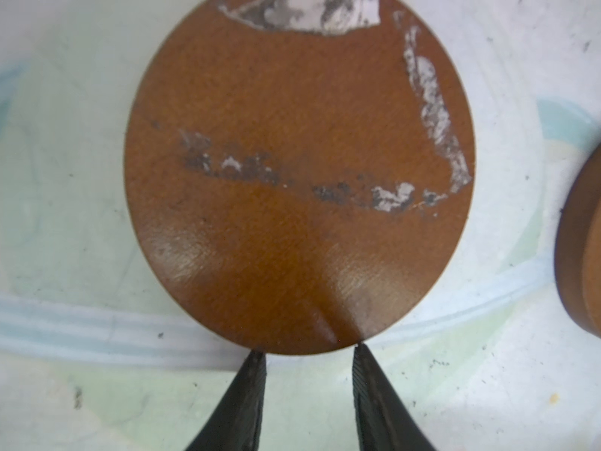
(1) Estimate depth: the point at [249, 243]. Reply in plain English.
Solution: The distance between the lens and the point at [249, 243] is 78 millimetres.
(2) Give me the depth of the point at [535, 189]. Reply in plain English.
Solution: The camera's distance to the point at [535, 189] comes out to 102 millimetres.
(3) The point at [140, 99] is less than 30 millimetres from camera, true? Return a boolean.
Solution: False
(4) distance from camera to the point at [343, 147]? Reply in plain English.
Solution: The range from the camera to the point at [343, 147] is 76 millimetres.
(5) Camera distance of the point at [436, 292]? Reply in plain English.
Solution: The depth of the point at [436, 292] is 105 millimetres.
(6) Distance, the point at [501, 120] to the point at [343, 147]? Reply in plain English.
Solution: A straight line from the point at [501, 120] to the point at [343, 147] would be 69 millimetres long.
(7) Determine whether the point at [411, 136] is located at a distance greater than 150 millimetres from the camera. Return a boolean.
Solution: False
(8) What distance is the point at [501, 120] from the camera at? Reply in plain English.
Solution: The point at [501, 120] sits 94 millimetres from the camera.
